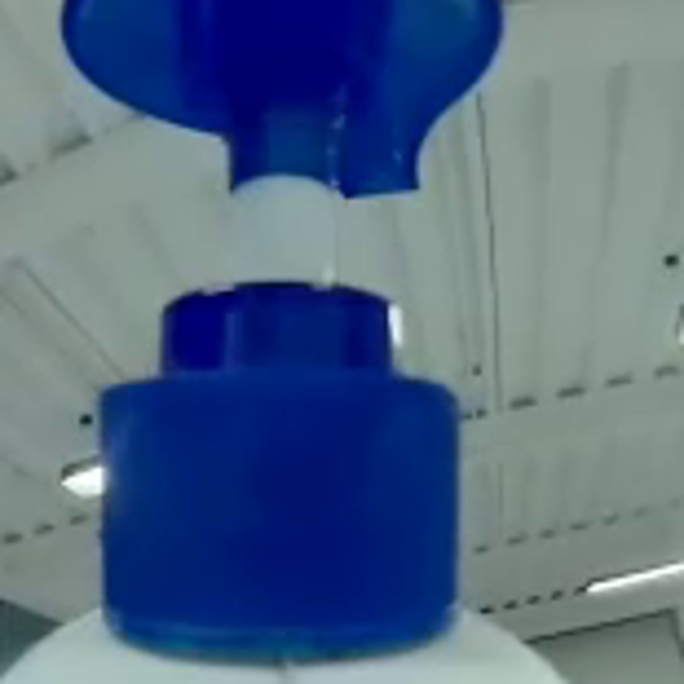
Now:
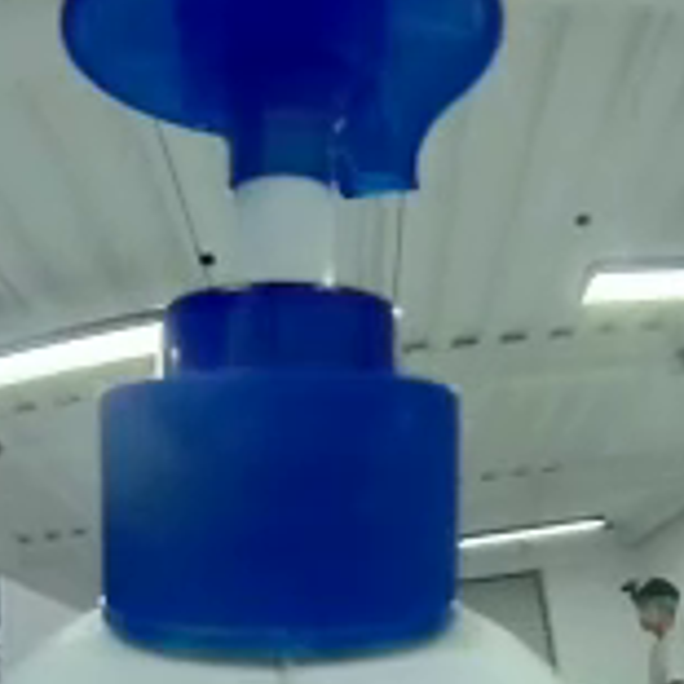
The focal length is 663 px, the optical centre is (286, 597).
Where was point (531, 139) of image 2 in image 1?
[609, 192]
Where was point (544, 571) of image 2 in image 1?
[679, 609]
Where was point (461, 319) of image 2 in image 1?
[563, 370]
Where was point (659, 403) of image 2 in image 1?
out of view
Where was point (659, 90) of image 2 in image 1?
out of view
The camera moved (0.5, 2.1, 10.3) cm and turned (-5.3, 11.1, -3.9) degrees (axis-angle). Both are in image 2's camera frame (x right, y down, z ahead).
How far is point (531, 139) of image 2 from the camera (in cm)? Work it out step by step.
Same point in image 1: (609, 192)
Lens distortion: too large to triangulate
Depth by eye ≈ 180.5 cm
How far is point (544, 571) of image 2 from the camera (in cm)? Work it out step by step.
Same point in image 1: (679, 609)
Lens distortion: too large to triangulate
Depth by eye ≈ 633.8 cm
